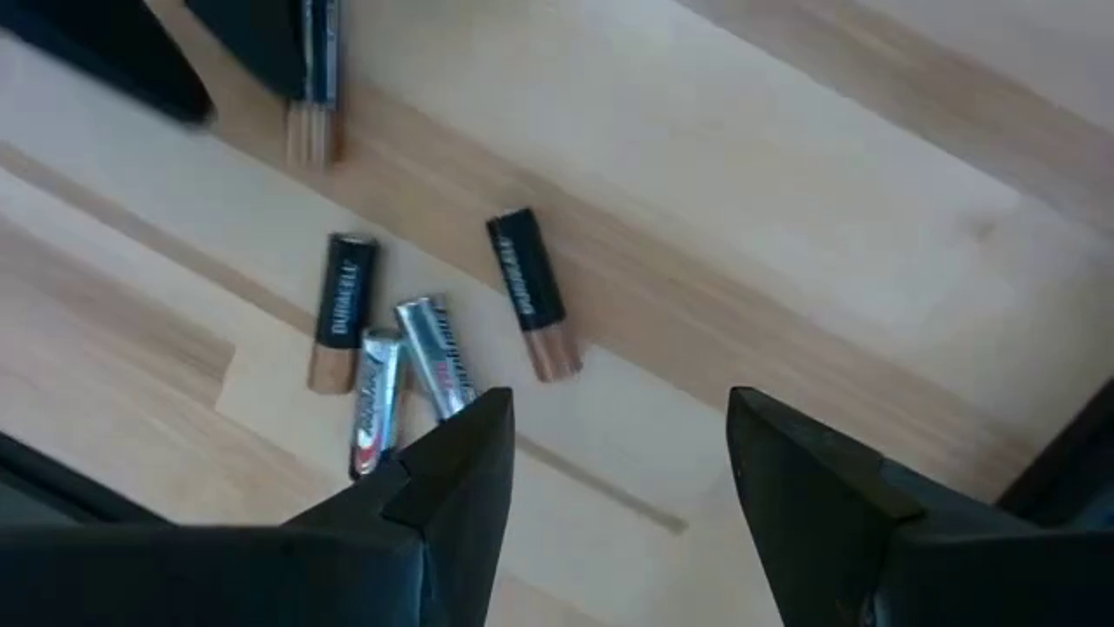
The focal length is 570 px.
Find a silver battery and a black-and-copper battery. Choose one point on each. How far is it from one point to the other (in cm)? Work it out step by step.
Silver battery: pixel (423, 312), depth ≈ 16.3 cm
Black-and-copper battery: pixel (512, 229), depth ≈ 15.3 cm
Difference in the image plane ≈ 3.4 cm
Depth difference = 16.3 − 15.3 = 1.0 cm
Straight-line distance = √(difference in the image plane² + depth difference²) = √(3.4² + 1.0²) = 3.5 cm
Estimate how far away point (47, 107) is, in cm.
17.3
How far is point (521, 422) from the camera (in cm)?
18.0
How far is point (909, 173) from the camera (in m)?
0.15
